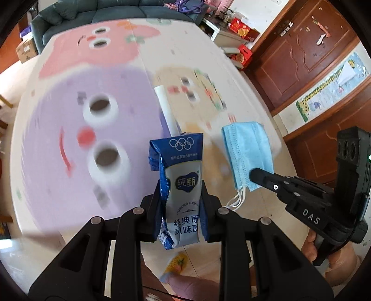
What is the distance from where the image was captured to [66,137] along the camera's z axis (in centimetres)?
17.8

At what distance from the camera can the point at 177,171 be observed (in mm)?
101

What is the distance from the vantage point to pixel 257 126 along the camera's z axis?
176mm

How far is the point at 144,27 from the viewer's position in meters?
0.354

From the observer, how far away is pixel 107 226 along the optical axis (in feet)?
0.219

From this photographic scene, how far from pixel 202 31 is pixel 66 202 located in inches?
27.13

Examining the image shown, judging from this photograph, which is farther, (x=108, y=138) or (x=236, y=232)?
(x=108, y=138)

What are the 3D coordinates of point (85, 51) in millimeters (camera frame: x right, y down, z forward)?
(-256, -250, 248)

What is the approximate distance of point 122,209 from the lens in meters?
0.174

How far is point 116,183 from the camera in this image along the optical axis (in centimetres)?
18.5

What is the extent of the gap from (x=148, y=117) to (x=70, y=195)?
7.15 inches

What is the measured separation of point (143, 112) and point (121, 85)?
0.079m

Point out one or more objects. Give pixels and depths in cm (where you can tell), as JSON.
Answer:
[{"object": "white straw", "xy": [166, 109]}, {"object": "counter", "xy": [208, 46], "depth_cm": 40.4}, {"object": "yogurt carton", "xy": [183, 185], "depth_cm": 9.9}]

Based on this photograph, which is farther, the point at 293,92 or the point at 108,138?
the point at 293,92

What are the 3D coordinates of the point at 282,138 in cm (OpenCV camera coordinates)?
(123.2, -10.3, 145.5)

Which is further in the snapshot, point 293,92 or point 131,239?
point 293,92

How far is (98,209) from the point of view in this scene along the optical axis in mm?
163

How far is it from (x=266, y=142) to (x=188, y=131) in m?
0.133
